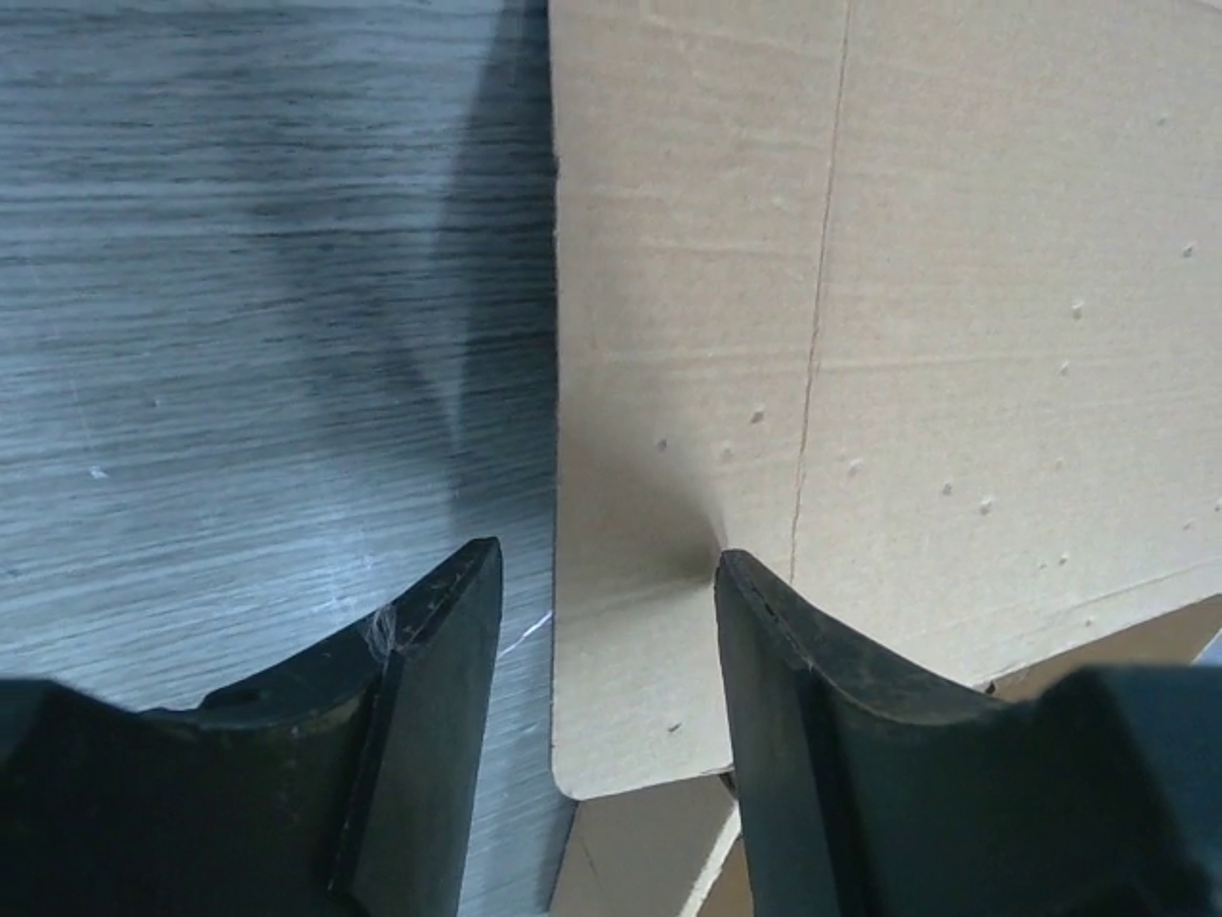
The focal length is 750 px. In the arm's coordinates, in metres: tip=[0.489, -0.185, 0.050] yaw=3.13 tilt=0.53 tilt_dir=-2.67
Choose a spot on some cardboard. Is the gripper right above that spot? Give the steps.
Cardboard: pixel (888, 249)
Spot straight below the gripper: (600, 546)
Gap right in the image ~ 0.069 m
Gap up in the image ~ 0.048 m
Image right, in the arm's axes = (cos(yaw), sin(yaw)) = (cos(3.13), sin(3.13)) = (-1.000, 0.012)
Image up, in the arm's axes = (-sin(yaw), cos(yaw)) = (-0.012, -1.000)
Move = gap right * image right + gap up * image up = 0.069 * (-1.000, 0.012) + 0.048 * (-0.012, -1.000) = (-0.070, -0.047) m
Target = tip + move = (0.489, -0.185) + (-0.070, -0.047) = (0.419, -0.232) m
Length of the move = sqrt((-0.070)**2 + (-0.047)**2) = 0.084 m
Lined up (within 0.02 m)? 0.084 >= 0.02, so no
